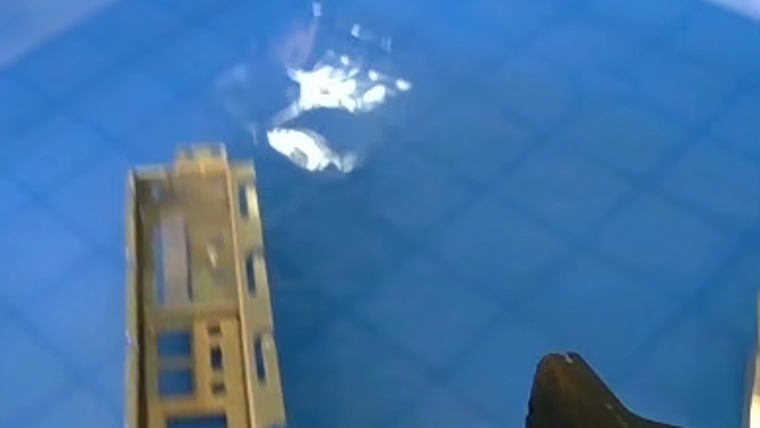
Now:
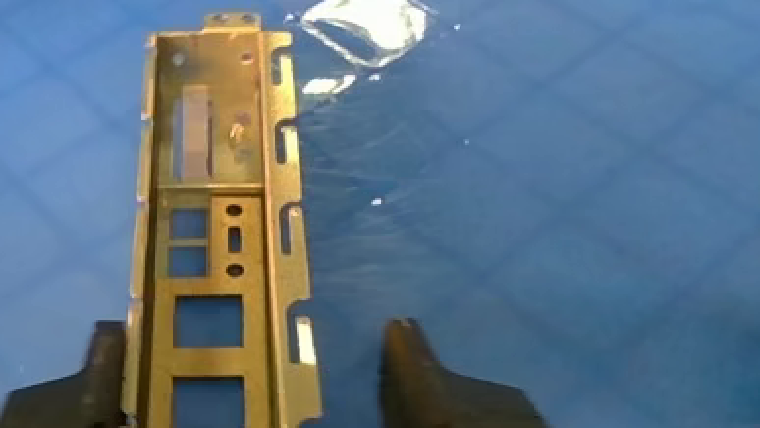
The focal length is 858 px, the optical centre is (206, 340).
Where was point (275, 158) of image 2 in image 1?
[246, 288]
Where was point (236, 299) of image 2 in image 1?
[221, 417]
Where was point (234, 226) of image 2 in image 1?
[215, 346]
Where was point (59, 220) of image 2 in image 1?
[57, 348]
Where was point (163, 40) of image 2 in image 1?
[141, 179]
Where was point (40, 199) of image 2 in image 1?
[37, 328]
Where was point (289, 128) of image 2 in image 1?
[257, 257]
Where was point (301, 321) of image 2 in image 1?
out of view
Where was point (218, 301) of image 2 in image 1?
[205, 420]
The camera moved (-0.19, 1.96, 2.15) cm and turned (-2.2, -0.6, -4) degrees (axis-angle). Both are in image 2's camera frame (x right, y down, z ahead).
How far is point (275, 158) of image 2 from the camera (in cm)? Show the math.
Same point in image 1: (246, 288)
Lens distortion: small
Without the rotation = (246, 288) rotated by (2.2, 0.6, 4) degrees = (260, 258)
Disparity in y = 258 - 158 = 100 px
Pixels from centre = 258 - 340 = -82 px
Depth = (focal length * move down - pixels from centre * move ahead) / disparity = (858 * 1.96 - (-82) * 2.15) / 100 = (1681.68 - (-176.3)) / 100 = 1857.98 / 100 = 18.6 cm
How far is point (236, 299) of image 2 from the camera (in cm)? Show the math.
Same point in image 1: (221, 417)
Lens distortion: small
Without the rotation = (221, 417) rotated by (2.2, 0.6, 4) degrees = (226, 385)
Disparity in y = 385 - 299 = 86 px
Pixels from centre = 385 - 340 = 45 px
Depth = (focal length * move down - pixels from centre * move ahead) / disparity = (858 * 1.96 - 45 * 2.15) / 86 = (1681.68 - 96.75) / 86 = 1584.93 / 86 = 18.4 cm
